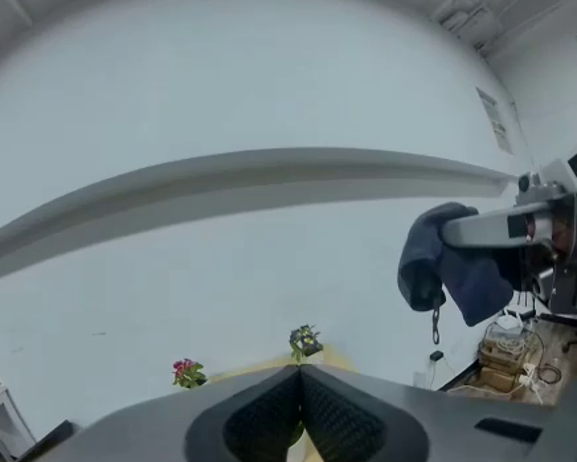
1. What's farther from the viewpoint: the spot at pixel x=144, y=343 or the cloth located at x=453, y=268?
the spot at pixel x=144, y=343
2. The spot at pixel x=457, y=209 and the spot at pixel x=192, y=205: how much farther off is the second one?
0.546 metres
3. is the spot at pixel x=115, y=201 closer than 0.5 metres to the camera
no
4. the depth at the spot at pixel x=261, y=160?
0.709 metres
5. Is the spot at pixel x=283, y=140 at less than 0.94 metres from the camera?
yes
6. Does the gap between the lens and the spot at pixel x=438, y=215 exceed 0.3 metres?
no
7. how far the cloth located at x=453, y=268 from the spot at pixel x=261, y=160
0.674 metres
